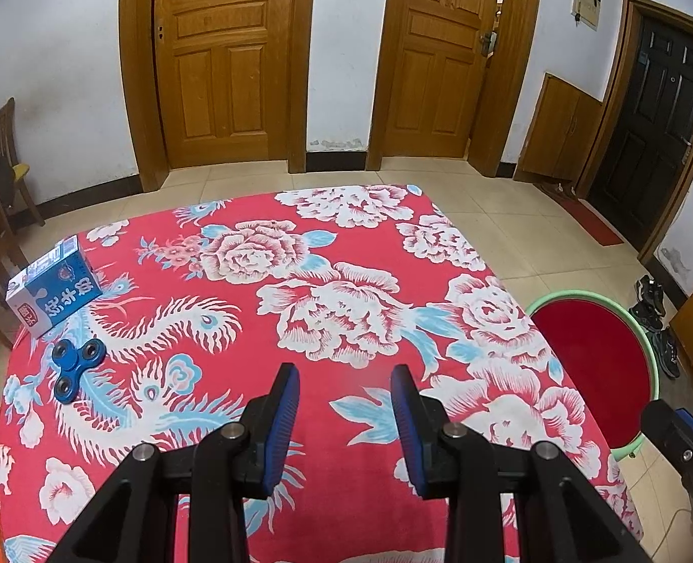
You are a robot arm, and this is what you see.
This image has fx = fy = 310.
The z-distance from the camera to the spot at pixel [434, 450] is 0.071 m.
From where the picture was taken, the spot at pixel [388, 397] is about 0.215 m away.
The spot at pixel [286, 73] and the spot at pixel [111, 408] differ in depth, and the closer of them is the spot at pixel [111, 408].
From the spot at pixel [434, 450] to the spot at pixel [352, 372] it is 0.161 m.
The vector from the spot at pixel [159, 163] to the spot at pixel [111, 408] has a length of 1.863 m.
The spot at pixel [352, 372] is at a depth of 0.229 m.
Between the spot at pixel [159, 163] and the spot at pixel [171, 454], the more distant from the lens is the spot at pixel [159, 163].
